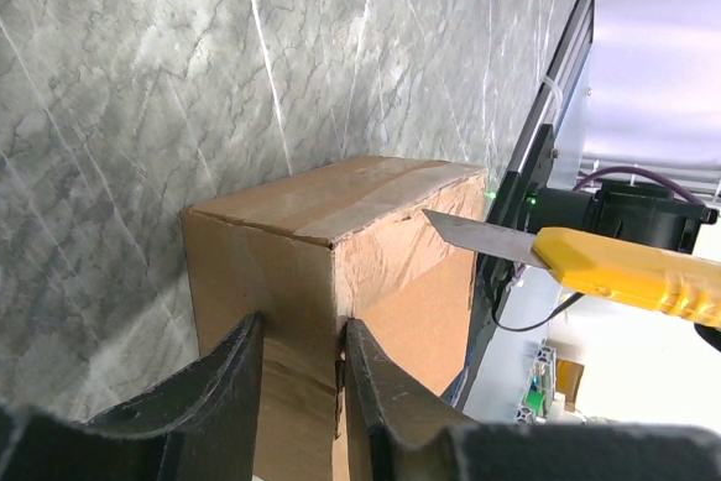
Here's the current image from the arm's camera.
Question: Right or left: which way to slide the gripper toward the yellow utility knife at 623,272?
Answer: Right

Question: Does the blade at 489,239 lie on the left-hand or right-hand side of the gripper?
Answer: Right

Question: Give the depth of the box at 320,247 relative to the camera. Roughly is fine.
Answer: 12 cm

Question: Tell me the distance from the viewpoint to the blade at 489,239. Roughly is fine.
Answer: 12 cm

